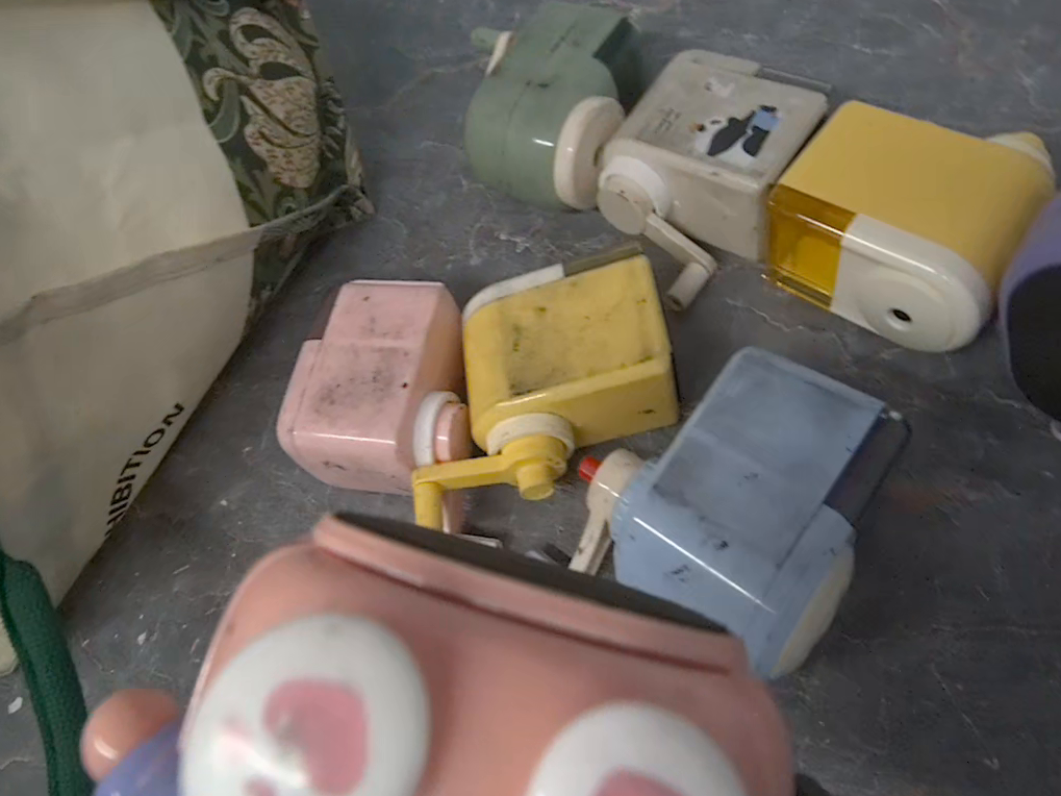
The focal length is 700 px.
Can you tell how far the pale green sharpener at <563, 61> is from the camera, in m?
0.34 m
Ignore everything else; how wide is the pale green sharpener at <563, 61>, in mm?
78 mm
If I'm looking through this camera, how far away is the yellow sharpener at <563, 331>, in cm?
28 cm
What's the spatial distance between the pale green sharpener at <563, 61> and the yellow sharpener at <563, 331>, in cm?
14 cm
